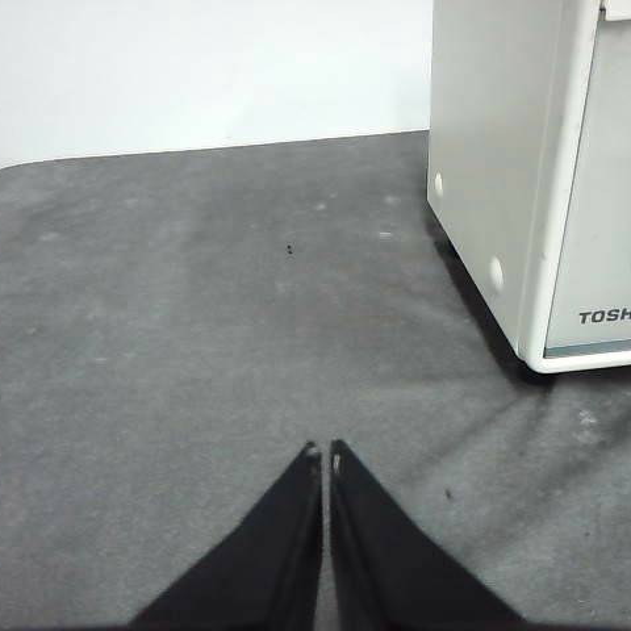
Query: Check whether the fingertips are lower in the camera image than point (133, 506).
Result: No.
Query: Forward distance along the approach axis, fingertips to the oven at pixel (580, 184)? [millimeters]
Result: Around 116mm to go.
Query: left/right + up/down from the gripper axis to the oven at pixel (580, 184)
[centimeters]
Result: It's 9.6cm to the right and 3.9cm up.
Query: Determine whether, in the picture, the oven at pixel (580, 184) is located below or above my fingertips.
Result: In the picture, the oven at pixel (580, 184) is above the fingertips.
